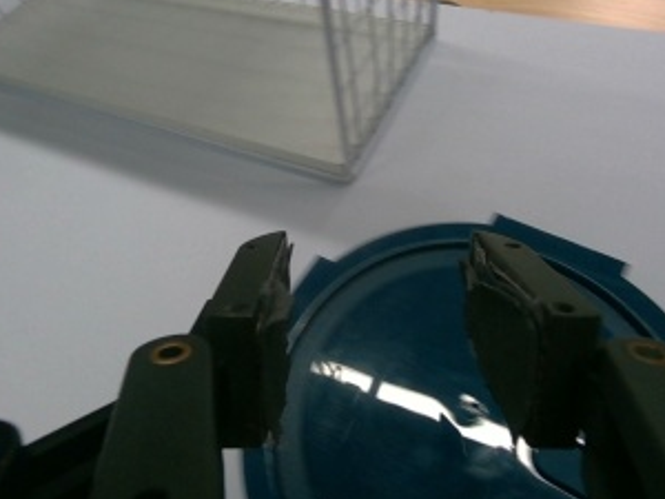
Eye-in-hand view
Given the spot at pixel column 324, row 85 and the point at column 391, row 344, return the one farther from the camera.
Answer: the spot at pixel column 324, row 85
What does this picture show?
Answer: A black two-fingered gripper is held over a round, shiny dark blue object on a white surface, with a clear plastic rack or box behind it.
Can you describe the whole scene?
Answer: Two dark gripper fingers reach in from the bottom of the view, over a round, glossy dark blue object that looks like a lid or plate and reflects bright light. It rests on a white surface, and a clear box-like object with slatted or ribbed sides stands at the top left. A bit of wood-coloured surface shows in the top right corner.
